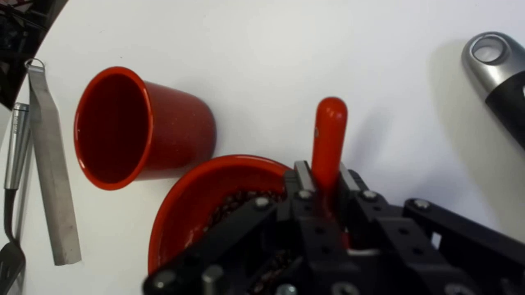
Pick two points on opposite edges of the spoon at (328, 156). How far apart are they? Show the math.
Real size ≈ 1.3 cm
Opposite edges: (312, 155), (340, 158)
Size in the image = √((340 - 312)² + (158 - 155)²) = 28 px
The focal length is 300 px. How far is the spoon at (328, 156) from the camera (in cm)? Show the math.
Depth = focal length · real size / size in the image = 300 · 1.3 / 28 = 13.9 cm
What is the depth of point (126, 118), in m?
0.278
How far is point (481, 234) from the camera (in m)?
0.104
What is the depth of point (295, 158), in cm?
23.9
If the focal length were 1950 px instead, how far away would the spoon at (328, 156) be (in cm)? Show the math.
Depth = focal length · real size / size in the image = 1950 · 1.3 / 28 = 90.5 cm
